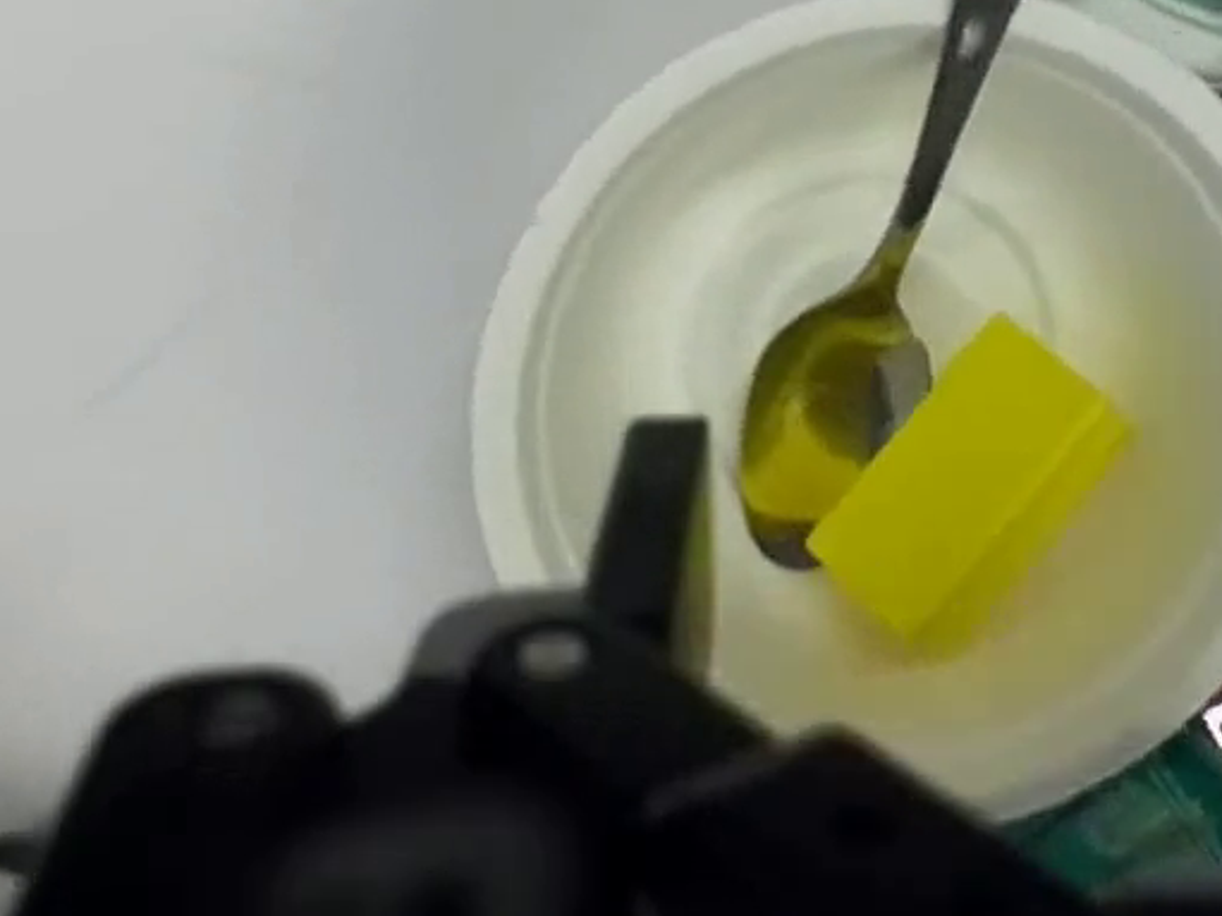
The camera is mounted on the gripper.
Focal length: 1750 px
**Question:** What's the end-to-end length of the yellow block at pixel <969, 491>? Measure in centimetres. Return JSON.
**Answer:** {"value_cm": 5.9}

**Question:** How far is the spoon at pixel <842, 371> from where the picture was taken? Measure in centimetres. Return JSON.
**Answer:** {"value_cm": 33.5}

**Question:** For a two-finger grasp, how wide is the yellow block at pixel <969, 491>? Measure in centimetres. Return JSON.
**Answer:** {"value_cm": 3.7}

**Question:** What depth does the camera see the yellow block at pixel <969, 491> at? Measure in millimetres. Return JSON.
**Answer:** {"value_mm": 328}

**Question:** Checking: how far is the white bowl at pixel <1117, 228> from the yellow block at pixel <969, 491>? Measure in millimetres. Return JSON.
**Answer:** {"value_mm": 58}

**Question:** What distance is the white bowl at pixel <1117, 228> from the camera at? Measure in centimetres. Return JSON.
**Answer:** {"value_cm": 33.5}

